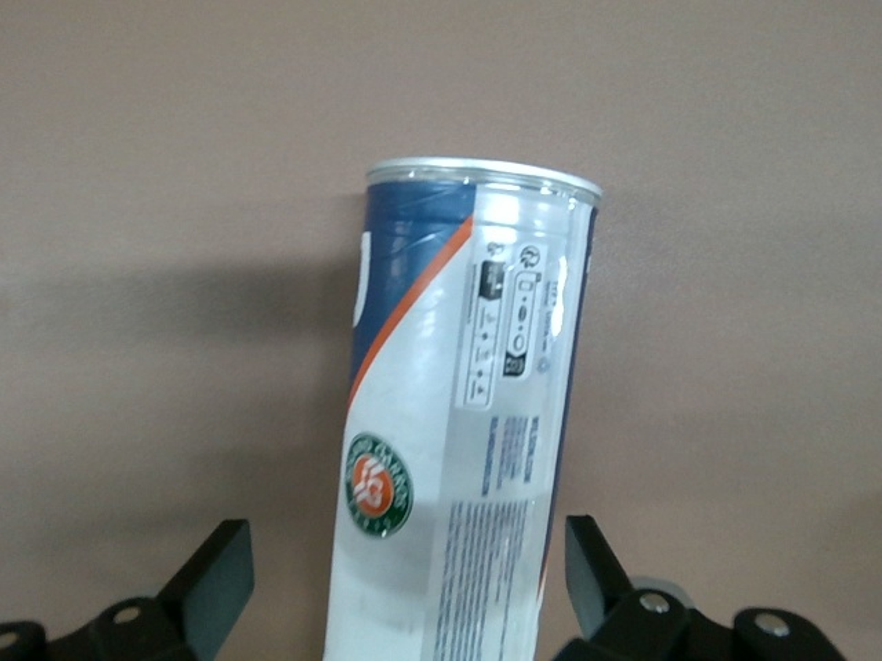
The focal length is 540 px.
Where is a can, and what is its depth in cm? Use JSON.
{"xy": [476, 247], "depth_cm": 13.9}
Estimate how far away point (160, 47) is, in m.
0.202
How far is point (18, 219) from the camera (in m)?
0.207
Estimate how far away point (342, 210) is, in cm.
21.0
